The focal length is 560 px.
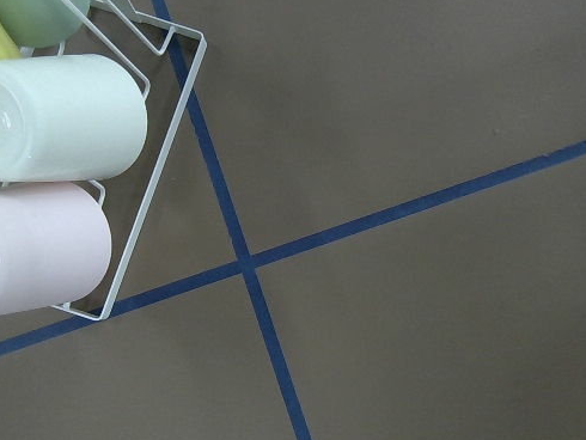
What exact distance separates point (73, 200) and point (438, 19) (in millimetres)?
295

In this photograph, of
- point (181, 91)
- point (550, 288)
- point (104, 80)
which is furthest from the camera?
point (181, 91)

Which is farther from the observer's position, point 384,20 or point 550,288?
point 384,20

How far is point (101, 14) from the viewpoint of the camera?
0.435 meters

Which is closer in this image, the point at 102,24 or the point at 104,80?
the point at 104,80

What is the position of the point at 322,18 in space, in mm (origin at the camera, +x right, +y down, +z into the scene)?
(22, -153, 430)

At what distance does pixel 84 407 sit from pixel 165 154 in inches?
7.65

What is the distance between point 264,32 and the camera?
1.409ft

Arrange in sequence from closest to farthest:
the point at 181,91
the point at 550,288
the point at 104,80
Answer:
the point at 104,80 < the point at 550,288 < the point at 181,91

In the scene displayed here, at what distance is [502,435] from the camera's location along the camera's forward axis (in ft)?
1.268

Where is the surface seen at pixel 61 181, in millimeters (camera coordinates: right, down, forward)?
(-127, -21, 304)

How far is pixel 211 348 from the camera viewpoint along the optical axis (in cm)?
40.0

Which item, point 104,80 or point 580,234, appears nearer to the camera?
point 104,80

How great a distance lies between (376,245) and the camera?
1.334 ft

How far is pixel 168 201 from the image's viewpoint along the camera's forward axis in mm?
415

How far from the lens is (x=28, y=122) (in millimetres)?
267

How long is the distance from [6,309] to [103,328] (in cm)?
14.1

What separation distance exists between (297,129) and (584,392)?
0.277 m

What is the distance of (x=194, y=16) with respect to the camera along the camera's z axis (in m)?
0.433

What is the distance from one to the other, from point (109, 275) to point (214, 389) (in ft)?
0.372

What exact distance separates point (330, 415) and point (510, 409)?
0.126 m

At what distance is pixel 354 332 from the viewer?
39.9 centimetres

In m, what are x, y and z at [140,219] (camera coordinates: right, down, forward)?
(-0.113, 0.000, 0.412)
